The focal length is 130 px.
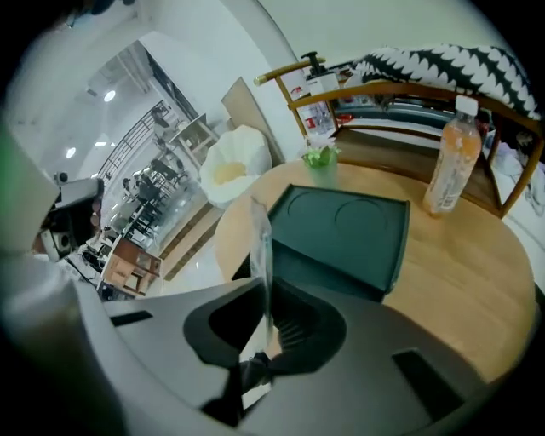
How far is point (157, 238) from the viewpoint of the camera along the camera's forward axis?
166.4cm

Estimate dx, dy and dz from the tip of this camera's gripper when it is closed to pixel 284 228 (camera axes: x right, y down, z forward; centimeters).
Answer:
(3.3, -2.8, 14.6)

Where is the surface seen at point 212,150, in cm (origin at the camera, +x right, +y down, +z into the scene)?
(-68.7, -76.6, 133.0)

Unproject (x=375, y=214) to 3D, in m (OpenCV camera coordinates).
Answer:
(0.168, -0.003, 0.177)

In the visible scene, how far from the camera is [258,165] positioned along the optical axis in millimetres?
1044

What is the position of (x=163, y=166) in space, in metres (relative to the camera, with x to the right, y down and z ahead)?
(-3.236, -1.494, 3.076)

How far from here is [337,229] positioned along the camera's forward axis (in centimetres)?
19.8

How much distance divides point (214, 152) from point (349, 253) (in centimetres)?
160.6

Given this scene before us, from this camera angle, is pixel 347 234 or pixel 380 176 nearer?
pixel 347 234

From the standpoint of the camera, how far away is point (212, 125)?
204.6 cm

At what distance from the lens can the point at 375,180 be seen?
28.4 centimetres

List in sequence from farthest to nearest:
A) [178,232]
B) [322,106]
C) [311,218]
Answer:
[178,232] > [322,106] > [311,218]

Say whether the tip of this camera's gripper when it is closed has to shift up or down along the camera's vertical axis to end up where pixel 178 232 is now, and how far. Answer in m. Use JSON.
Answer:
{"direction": "down", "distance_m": 0.156}

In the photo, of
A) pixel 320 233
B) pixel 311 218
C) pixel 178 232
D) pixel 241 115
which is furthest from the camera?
pixel 178 232

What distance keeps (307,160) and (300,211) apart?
0.126 meters

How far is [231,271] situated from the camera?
1.111ft

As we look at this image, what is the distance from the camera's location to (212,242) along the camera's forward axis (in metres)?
1.303

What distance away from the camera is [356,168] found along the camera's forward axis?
13.40 inches

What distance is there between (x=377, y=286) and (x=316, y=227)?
13.1 cm

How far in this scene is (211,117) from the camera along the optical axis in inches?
69.09

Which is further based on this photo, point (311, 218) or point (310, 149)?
point (310, 149)

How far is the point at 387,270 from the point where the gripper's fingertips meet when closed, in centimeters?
16.0

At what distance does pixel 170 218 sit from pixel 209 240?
1.110 m

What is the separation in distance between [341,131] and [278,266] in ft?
2.204

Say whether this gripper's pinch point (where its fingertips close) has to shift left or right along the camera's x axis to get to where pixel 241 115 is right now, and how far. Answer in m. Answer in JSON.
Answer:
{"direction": "left", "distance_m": 0.304}

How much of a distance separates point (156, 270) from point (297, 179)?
2086mm

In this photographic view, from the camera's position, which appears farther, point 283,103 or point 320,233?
point 283,103
